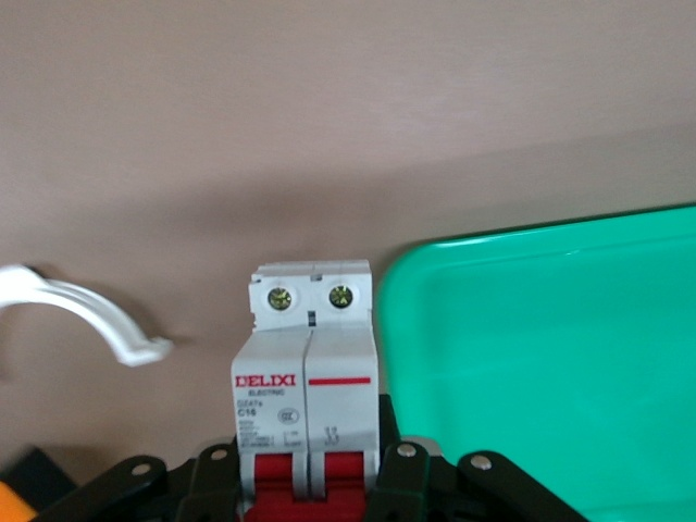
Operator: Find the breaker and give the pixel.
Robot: (310, 360)
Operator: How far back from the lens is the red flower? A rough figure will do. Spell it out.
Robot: No red flower in view.
